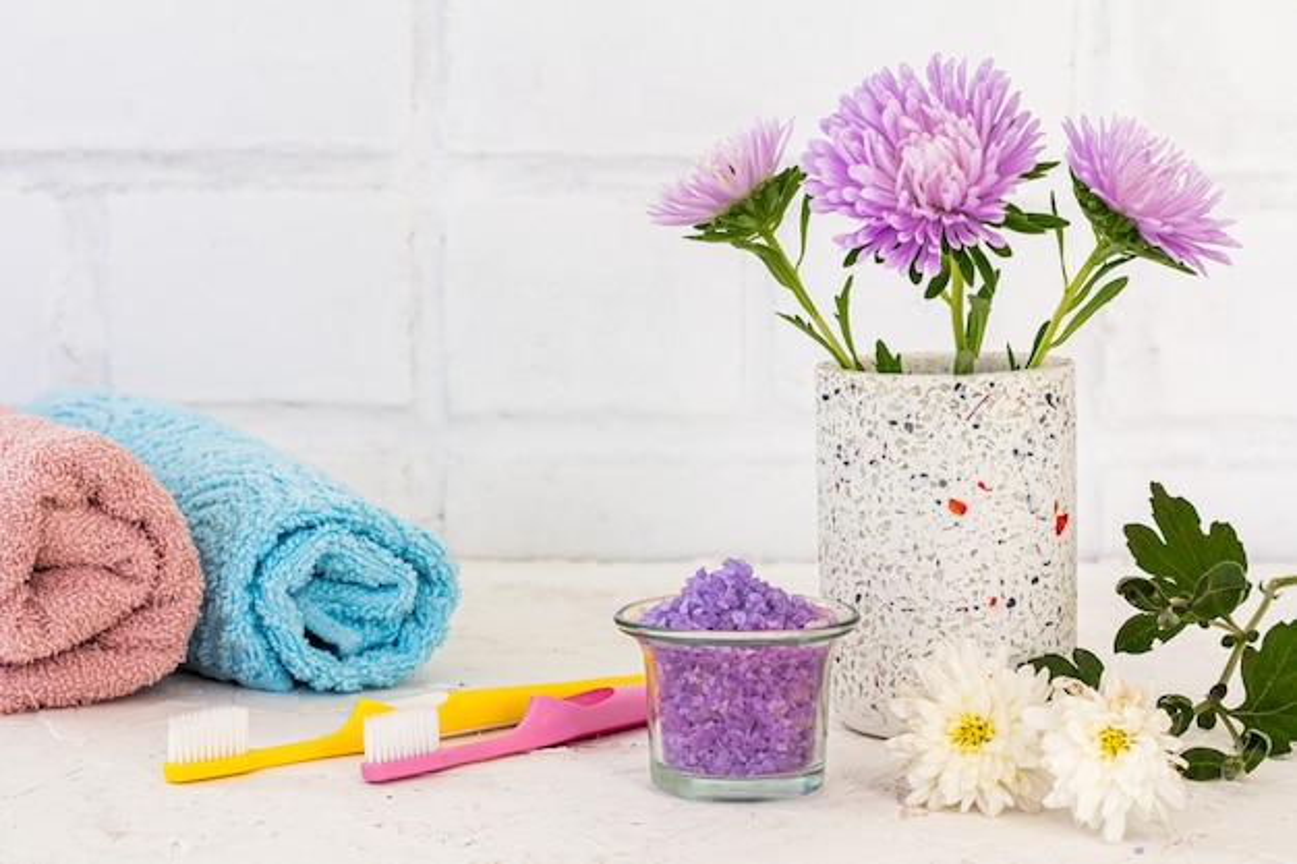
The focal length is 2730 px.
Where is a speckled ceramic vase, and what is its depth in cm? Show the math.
Pixel: (945, 516)
Endpoints: (896, 732), (987, 359)
Size in the image = √((987 − 896)² + (732 − 359)²) = 384 px
Actual size ≈ 11.9 cm
Distance from the camera = focal length × actual size / size in the image = 2730 × 11.9 / 384 = 84.6 cm
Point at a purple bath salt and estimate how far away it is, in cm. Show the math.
Pixel: (738, 678)
Endpoints: (728, 560), (746, 775)
Size in the image = √((746 − 728)² + (775 − 560)²) = 216 px
Actual size ≈ 6.4 cm
Distance from the camera = focal length × actual size / size in the image = 2730 × 6.4 / 216 = 80.9 cm
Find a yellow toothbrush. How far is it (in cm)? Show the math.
Pixel: (233, 751)
Endpoints: (162, 763), (643, 680)
Size in the image = √((643 − 162)² + (763 − 680)²) = 488 px
Actual size ≈ 15.0 cm
Distance from the camera = focal length × actual size / size in the image = 2730 × 15.0 / 488 = 83.9 cm
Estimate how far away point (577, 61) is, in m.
1.157
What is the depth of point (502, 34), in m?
1.157
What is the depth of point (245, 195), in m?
1.171
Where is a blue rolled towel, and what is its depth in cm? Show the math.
Pixel: (282, 552)
Endpoints: (71, 390), (419, 664)
Size in the image = √((419 − 71)² + (664 − 390)²) = 443 px
Actual size ≈ 15.0 cm
Distance from the camera = focal length × actual size / size in the image = 2730 × 15.0 / 443 = 92.4 cm
